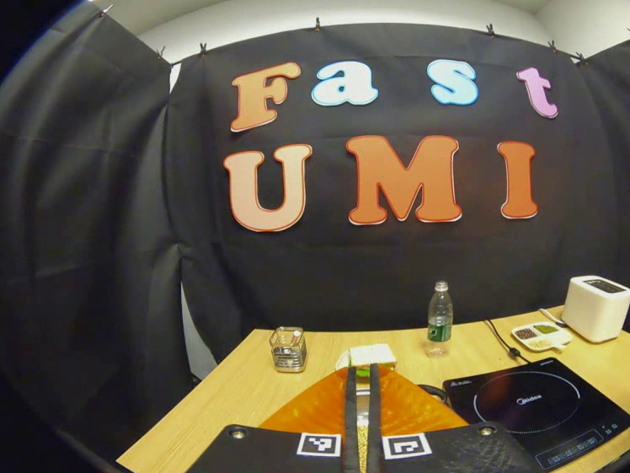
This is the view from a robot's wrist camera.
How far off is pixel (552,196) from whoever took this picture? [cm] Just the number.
65.2

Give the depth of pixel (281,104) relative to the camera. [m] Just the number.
0.791

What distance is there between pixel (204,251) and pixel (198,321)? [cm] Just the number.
31.7

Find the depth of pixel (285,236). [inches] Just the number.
33.9

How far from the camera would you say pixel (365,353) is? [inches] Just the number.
22.7

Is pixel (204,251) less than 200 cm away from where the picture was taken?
yes

